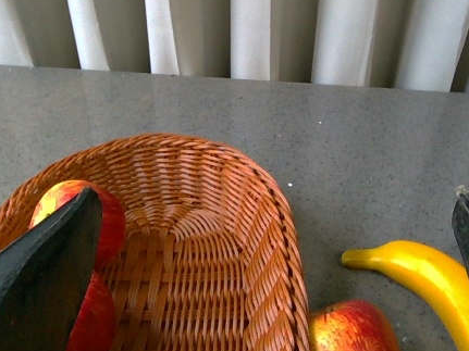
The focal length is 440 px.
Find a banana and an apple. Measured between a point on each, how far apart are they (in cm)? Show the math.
Banana: at (434, 290), depth ~ 33.7 cm
Apple: at (353, 337), depth ~ 25.5 cm
Difference in the image plane ~ 8.7 cm
Depth difference = 33.7 - 25.5 = 8.2 cm
Straight-line distance = sqrt(difference in the image plane**2 + depth difference**2) = sqrt(8.7**2 + 8.2**2) = 12.0 cm
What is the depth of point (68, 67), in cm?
76.1
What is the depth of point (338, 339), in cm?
25.5
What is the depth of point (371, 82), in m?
0.69
